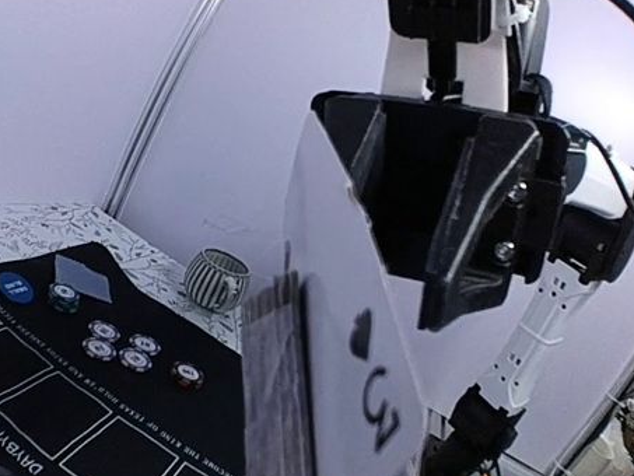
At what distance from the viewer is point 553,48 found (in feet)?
2.33

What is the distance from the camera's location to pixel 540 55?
25.3 centimetres

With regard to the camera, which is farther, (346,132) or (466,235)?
(346,132)

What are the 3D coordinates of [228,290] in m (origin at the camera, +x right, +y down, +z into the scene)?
(-0.131, 0.078, 0.701)

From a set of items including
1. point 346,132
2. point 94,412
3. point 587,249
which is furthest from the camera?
point 587,249

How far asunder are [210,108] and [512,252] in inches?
32.37

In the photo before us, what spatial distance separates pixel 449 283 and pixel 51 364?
435mm

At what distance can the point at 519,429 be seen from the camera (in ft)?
2.51

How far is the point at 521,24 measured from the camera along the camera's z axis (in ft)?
0.68

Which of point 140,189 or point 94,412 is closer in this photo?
point 94,412

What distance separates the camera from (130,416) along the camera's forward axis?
1.340ft

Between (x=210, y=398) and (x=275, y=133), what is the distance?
510mm

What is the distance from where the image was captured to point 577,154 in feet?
0.88

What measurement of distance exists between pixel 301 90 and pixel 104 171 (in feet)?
1.37

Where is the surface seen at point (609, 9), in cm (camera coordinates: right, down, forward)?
(51.9, -40.6, 67.2)

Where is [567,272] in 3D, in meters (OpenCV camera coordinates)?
(0.277, 0.034, 0.479)

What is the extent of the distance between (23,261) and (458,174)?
1.880 ft

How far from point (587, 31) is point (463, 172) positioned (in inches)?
30.83

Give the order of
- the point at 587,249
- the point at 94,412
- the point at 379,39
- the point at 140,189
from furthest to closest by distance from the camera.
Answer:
the point at 140,189 > the point at 379,39 > the point at 587,249 > the point at 94,412

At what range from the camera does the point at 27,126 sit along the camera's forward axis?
0.64m

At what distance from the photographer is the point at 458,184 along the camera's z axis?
0.13 meters

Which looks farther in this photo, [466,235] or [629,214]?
[629,214]

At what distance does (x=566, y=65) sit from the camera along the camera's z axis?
2.315 feet
